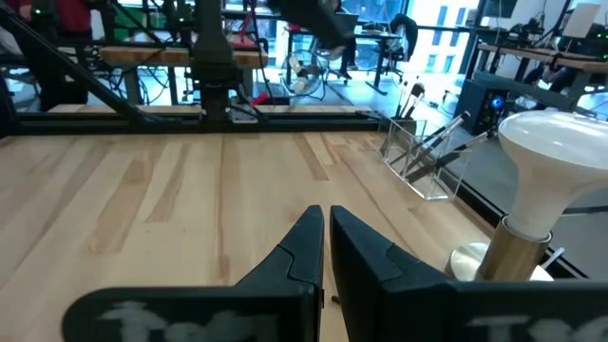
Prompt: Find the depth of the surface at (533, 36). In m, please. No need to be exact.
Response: 3.2 m.

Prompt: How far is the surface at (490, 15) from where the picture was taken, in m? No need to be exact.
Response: 3.5 m.

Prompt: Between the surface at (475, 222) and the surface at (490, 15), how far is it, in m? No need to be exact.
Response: 4.1 m.

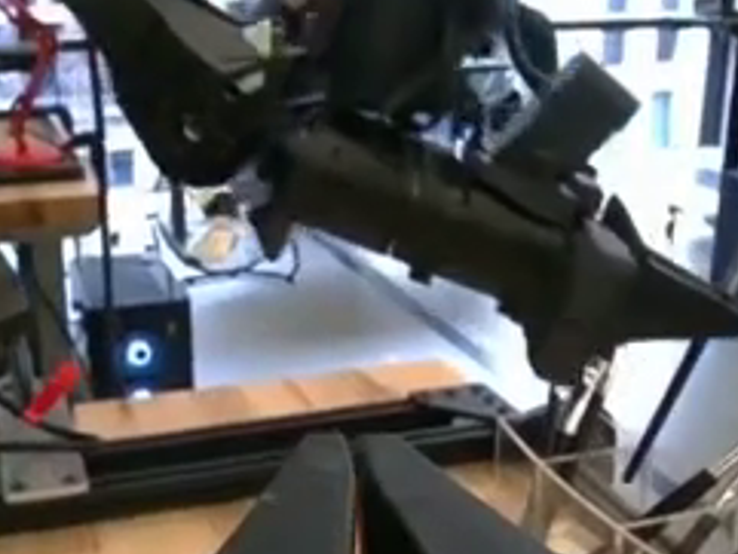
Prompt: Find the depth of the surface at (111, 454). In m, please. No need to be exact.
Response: 0.6 m.

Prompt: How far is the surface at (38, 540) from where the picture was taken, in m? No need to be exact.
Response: 0.6 m.

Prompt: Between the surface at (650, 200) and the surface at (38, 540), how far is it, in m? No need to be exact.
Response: 4.0 m.

